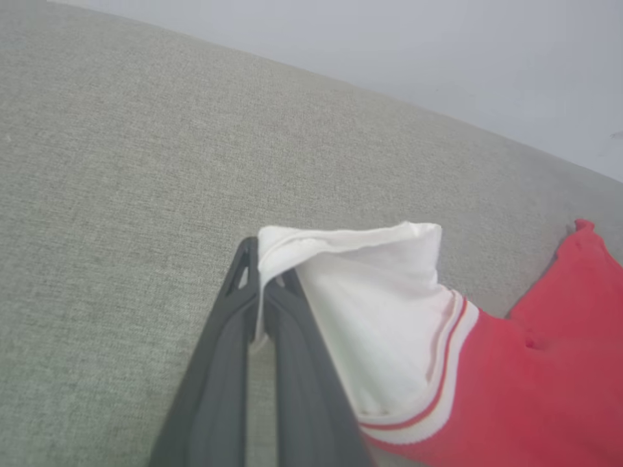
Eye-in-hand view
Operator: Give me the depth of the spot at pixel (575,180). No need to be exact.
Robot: About 17 in
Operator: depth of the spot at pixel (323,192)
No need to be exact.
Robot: About 9 in
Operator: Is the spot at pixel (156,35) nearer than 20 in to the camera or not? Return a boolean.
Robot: True
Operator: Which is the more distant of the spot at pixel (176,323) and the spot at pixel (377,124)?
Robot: The spot at pixel (377,124)
